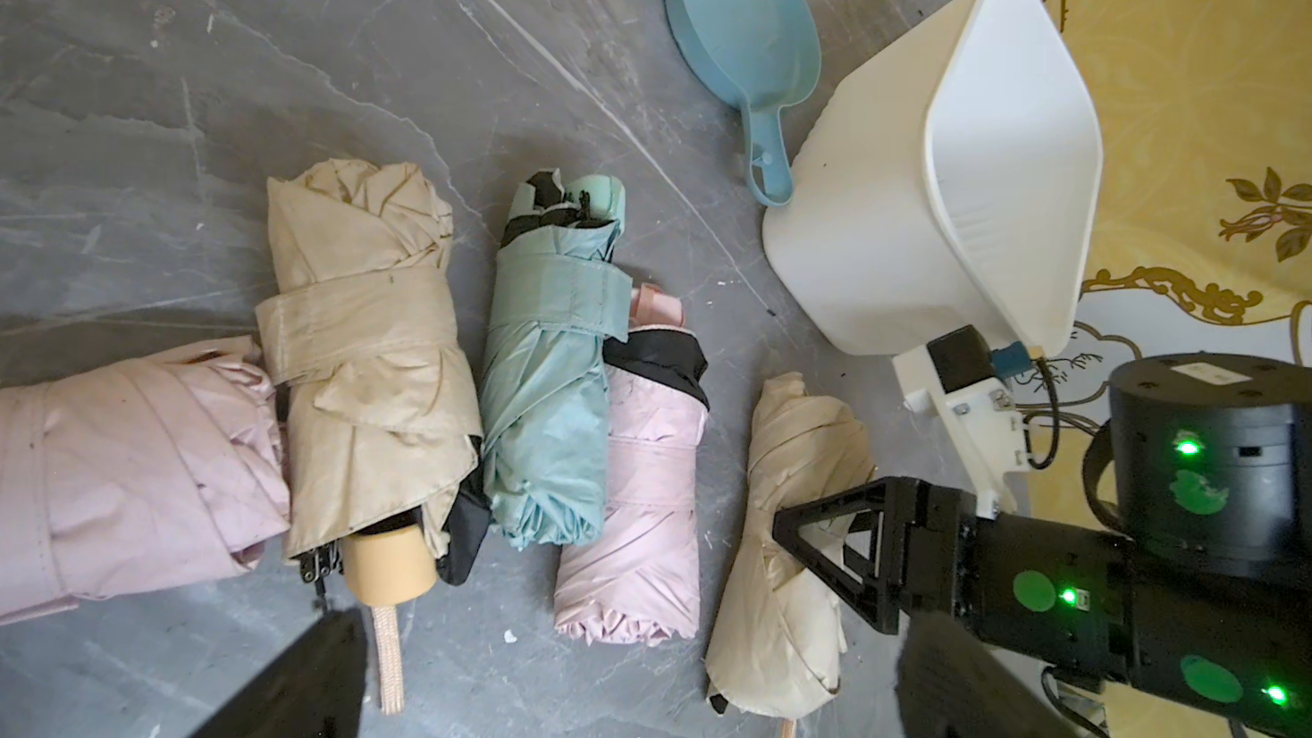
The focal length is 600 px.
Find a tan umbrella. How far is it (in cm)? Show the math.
Pixel: (773, 657)
Edges: (726, 584), (839, 606)
Apparent size = √((839 - 726)² + (606 - 584)²) = 115 px
Real size ≈ 6.0 cm
Depth = focal length × real size / apparent size = 600 × 6.0 / 115 = 31.3 cm
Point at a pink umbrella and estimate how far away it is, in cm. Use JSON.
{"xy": [630, 575], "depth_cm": 27.1}
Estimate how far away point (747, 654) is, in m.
0.318
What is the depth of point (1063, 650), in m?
0.241
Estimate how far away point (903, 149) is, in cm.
33.1
